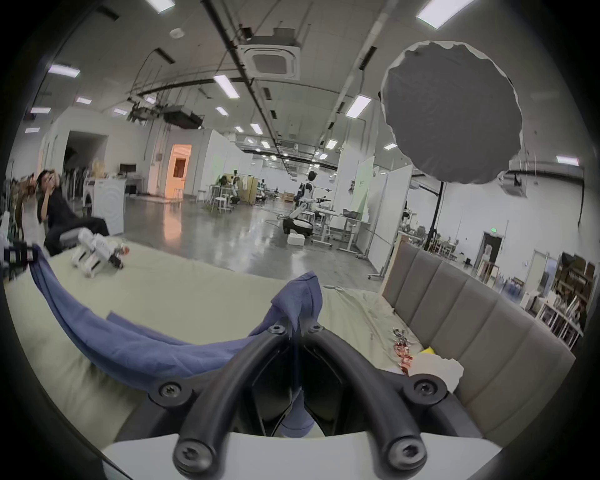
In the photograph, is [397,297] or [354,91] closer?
[397,297]

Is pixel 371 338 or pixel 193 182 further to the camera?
pixel 193 182

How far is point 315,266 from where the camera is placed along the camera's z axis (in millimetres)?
2610

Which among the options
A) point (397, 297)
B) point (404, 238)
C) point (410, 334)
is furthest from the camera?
point (404, 238)

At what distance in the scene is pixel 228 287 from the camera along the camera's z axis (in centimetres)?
76.4

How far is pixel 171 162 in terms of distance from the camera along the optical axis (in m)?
5.510

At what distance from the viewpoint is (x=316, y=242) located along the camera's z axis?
3.918 meters

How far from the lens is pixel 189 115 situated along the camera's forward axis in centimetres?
464.2

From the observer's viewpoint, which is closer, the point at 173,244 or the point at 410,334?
the point at 410,334

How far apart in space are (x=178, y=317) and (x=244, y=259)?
73.28 inches

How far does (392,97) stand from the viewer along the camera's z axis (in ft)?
2.137

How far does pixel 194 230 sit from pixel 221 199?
2.217 metres

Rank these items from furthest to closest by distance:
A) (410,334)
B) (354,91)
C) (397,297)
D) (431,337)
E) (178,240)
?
1. (354,91)
2. (178,240)
3. (397,297)
4. (410,334)
5. (431,337)

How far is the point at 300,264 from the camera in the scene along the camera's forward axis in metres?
2.556

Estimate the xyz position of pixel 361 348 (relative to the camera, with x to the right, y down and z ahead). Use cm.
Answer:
(21.7, 38.8, 53.6)

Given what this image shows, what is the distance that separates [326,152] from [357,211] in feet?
14.270

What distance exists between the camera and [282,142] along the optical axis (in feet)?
23.035

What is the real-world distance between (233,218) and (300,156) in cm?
440.5

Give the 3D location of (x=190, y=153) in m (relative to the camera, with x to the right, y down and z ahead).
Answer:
(-4.320, -3.439, 5.601)

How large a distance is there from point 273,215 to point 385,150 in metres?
5.160

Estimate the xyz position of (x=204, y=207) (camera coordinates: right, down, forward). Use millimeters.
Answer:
(-3093, -1047, 5130)

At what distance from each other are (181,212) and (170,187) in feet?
9.532

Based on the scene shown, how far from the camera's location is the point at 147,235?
221.7 cm
